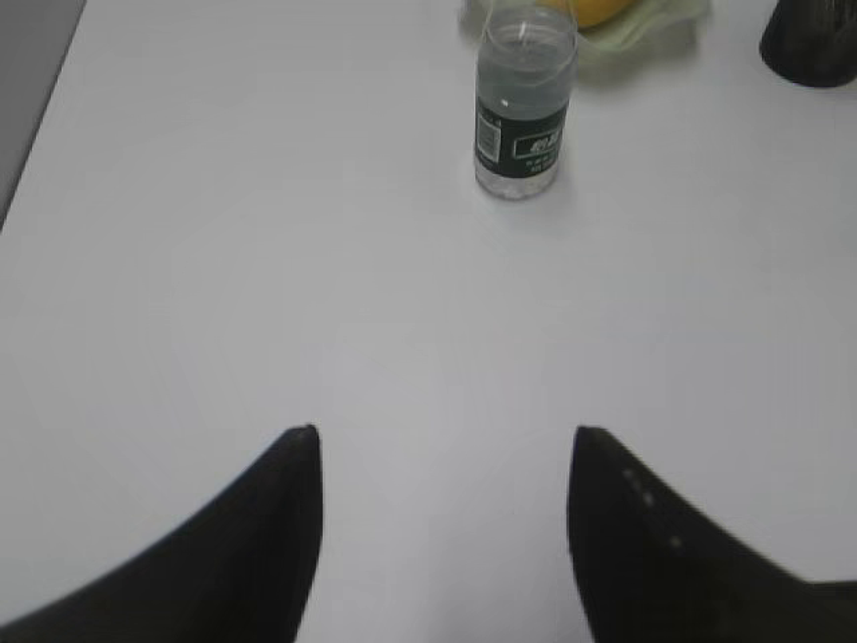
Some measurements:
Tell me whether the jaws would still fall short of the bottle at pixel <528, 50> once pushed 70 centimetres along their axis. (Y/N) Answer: N.
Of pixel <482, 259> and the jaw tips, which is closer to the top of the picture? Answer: Pixel <482, 259>.
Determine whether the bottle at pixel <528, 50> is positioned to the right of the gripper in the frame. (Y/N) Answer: Y.
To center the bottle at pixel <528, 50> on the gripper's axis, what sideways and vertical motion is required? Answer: Right by 5.1 centimetres, then up by 7.2 centimetres.
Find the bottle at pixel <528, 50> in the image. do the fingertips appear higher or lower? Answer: Lower.
